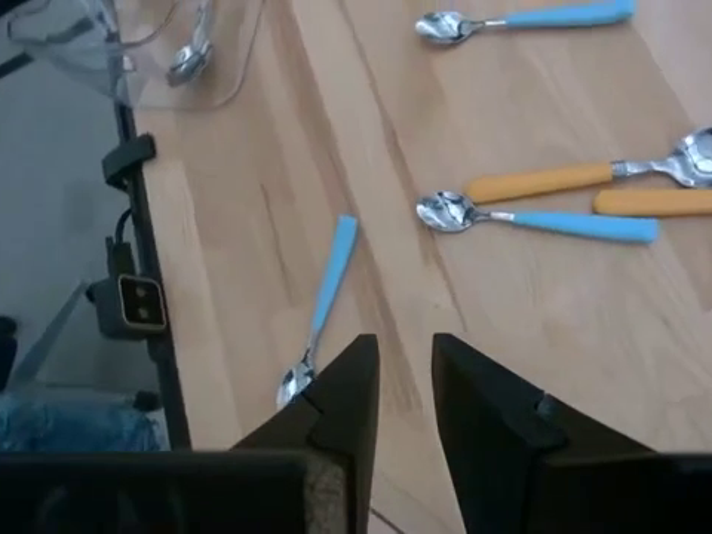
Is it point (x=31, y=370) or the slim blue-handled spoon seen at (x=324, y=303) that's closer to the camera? the slim blue-handled spoon seen at (x=324, y=303)
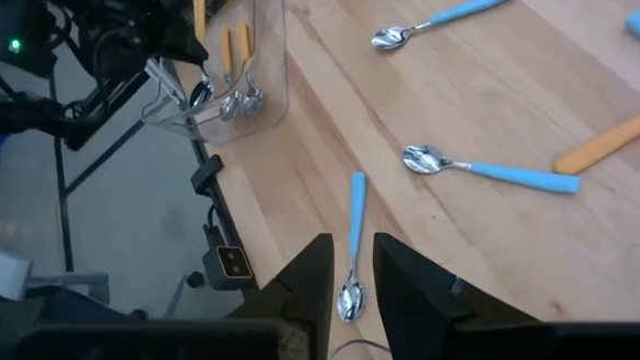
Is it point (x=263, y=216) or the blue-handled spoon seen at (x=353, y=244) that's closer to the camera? the blue-handled spoon seen at (x=353, y=244)
